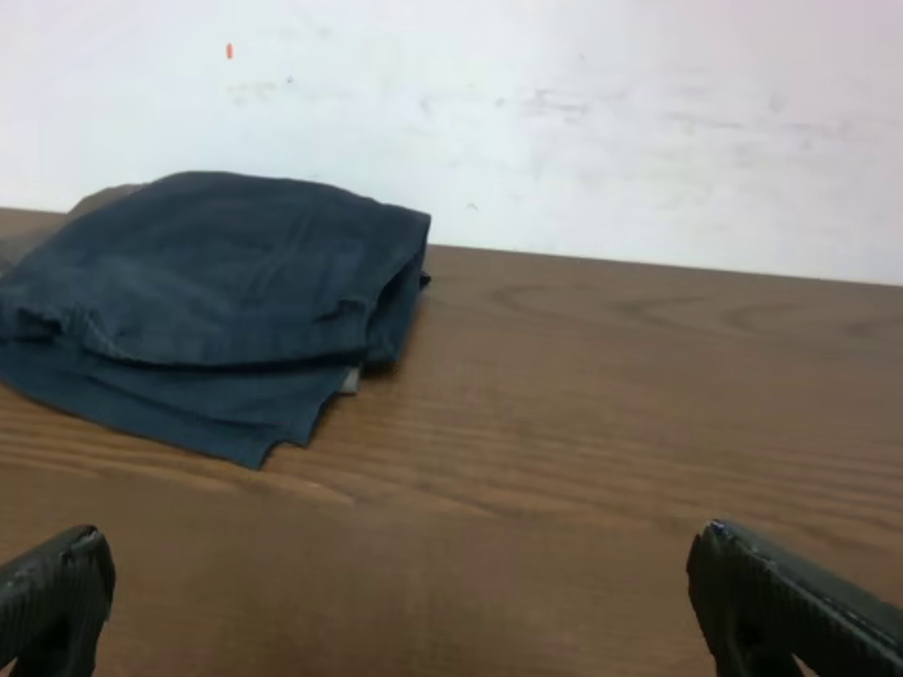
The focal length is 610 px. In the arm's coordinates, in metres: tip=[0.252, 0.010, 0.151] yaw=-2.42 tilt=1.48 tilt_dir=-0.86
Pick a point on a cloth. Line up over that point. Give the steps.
Cloth: at (183, 322)
Where the gripper would land: below the image
Error right in the image: about -0.121 m
Error up in the image: about 0.249 m
Image right, in the arm's axes = (cos(yaw), sin(yaw)) = (cos(-2.42), sin(-2.42)) = (-0.751, -0.661)
Image up, in the arm's axes = (-sin(yaw), cos(yaw)) = (0.661, -0.751)
Move = error right * image right + error up * image up = -0.121 * (-0.751, -0.661) + 0.249 * (0.661, -0.751) = (0.255, -0.107) m
Target = tip + move = (0.252, 0.010) + (0.255, -0.107) = (0.507, -0.097) m
Distance to move = sqrt(0.255^2 + (-0.107)^2) = 0.277 m
Lined up before the move (within 0.02 m)? 0.277 >= 0.02, so no
